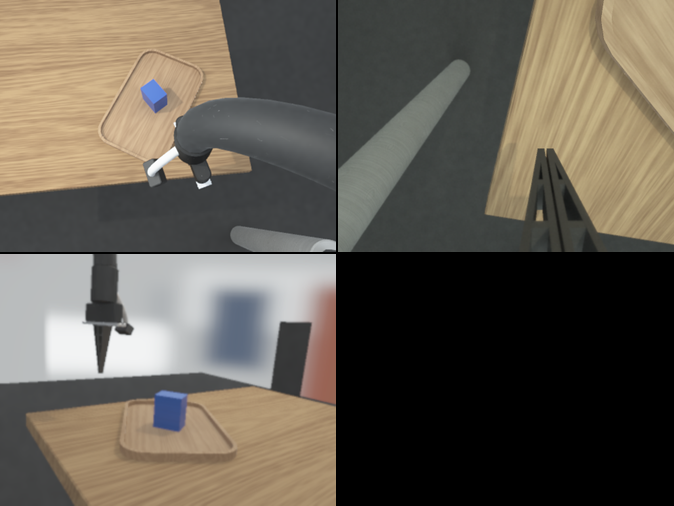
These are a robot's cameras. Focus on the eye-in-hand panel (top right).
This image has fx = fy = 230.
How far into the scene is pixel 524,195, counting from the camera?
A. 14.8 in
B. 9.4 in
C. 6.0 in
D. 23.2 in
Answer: B
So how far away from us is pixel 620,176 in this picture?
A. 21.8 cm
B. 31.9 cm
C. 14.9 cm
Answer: A
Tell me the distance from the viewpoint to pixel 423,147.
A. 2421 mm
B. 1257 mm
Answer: B
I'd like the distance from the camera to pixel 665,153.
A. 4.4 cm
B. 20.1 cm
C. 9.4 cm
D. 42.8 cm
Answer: B
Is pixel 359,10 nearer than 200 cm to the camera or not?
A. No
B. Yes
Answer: B
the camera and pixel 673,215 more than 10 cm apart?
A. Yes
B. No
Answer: A
